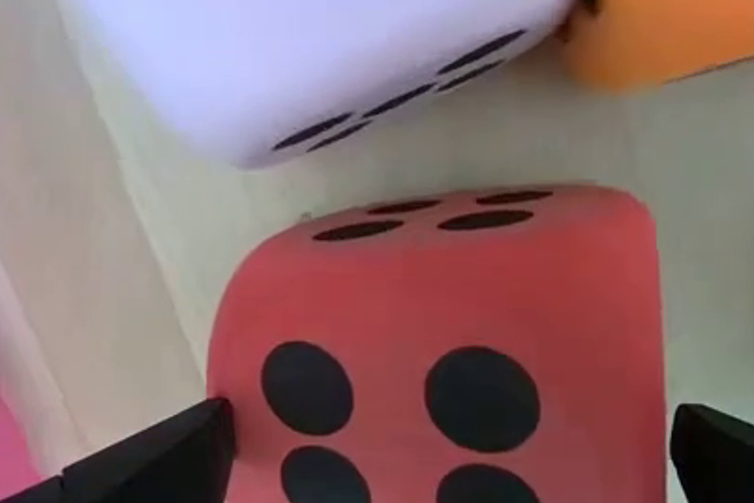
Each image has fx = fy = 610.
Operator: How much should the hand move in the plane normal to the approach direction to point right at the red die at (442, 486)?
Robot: Left: 0.2 centimeters, down: 0.4 centimeters
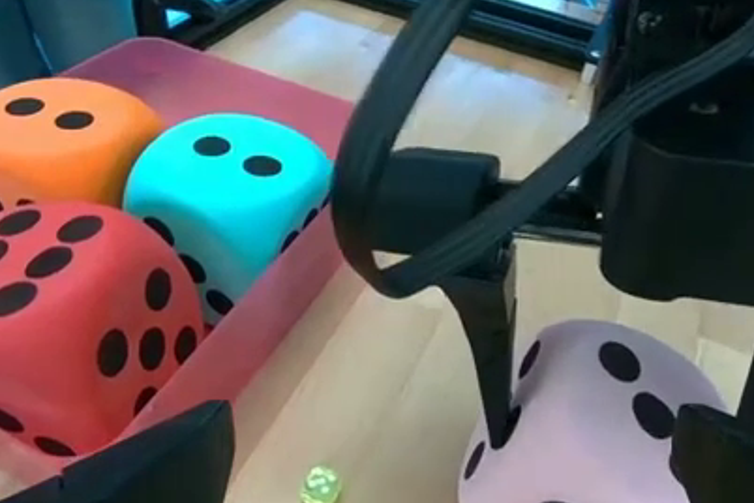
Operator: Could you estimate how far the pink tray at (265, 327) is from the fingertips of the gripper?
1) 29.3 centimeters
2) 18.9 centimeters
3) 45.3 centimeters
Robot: 2) 18.9 centimeters
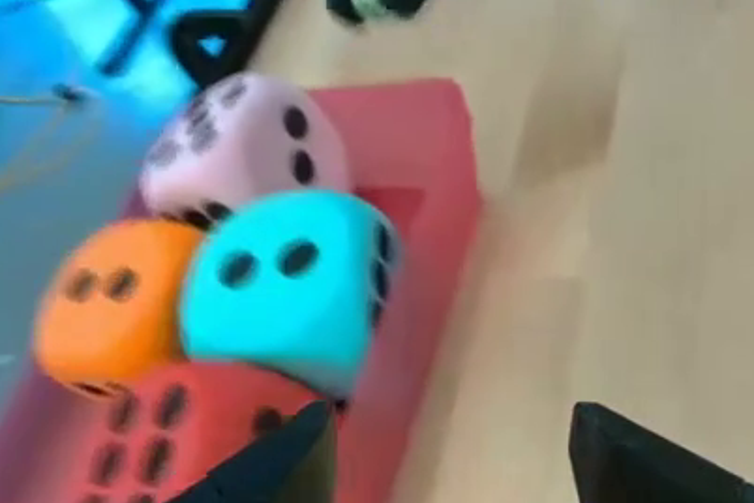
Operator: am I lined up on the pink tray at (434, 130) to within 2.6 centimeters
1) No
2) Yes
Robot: 1) No
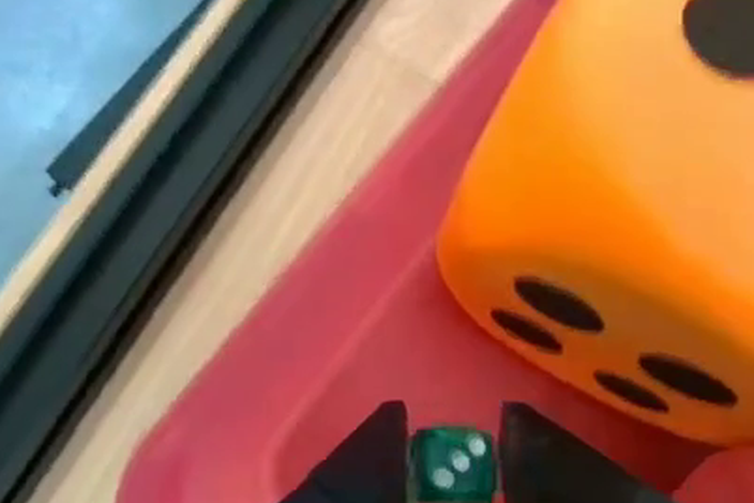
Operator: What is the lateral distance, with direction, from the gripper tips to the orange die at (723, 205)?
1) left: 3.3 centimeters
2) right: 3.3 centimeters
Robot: 2) right: 3.3 centimeters
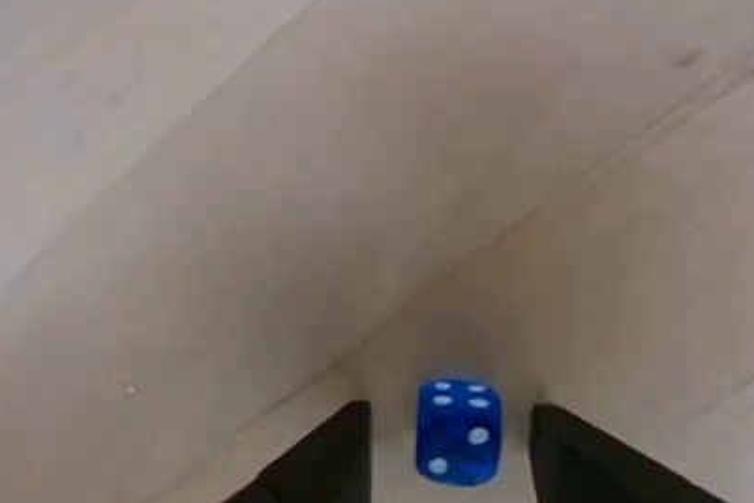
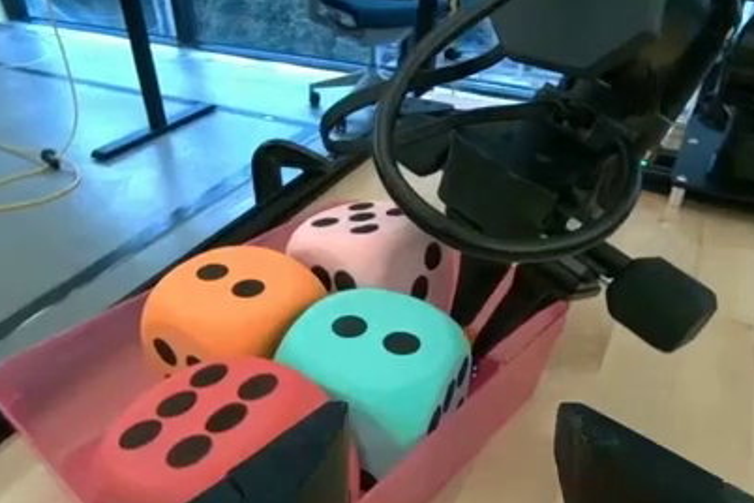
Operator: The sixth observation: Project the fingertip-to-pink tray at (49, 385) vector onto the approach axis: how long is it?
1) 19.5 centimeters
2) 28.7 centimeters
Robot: 1) 19.5 centimeters
